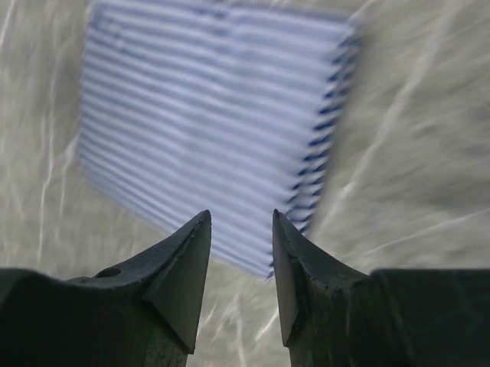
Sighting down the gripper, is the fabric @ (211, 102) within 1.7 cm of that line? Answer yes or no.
No
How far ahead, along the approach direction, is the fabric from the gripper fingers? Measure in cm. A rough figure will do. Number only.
12
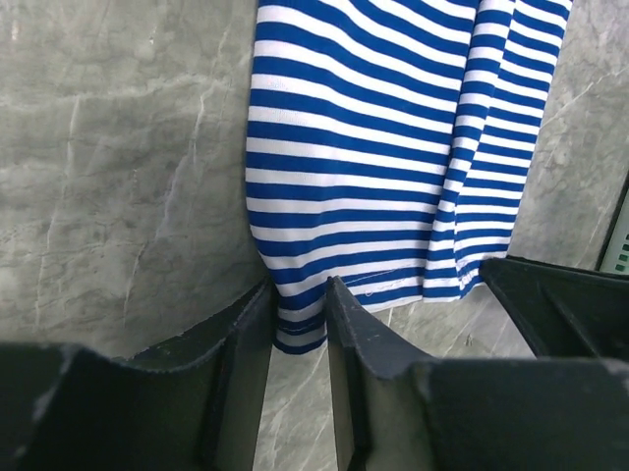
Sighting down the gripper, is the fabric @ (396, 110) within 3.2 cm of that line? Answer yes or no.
No
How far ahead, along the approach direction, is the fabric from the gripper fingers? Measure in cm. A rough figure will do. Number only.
6
